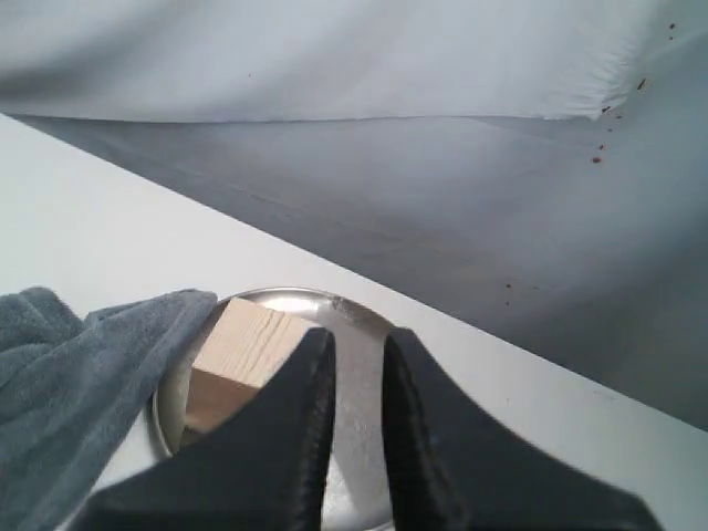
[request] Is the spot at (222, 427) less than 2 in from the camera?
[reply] No.
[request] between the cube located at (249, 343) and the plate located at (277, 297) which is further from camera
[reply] plate
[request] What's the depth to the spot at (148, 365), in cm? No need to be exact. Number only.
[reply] 46
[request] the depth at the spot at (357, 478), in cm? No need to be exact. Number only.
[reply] 45
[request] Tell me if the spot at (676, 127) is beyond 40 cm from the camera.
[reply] Yes.
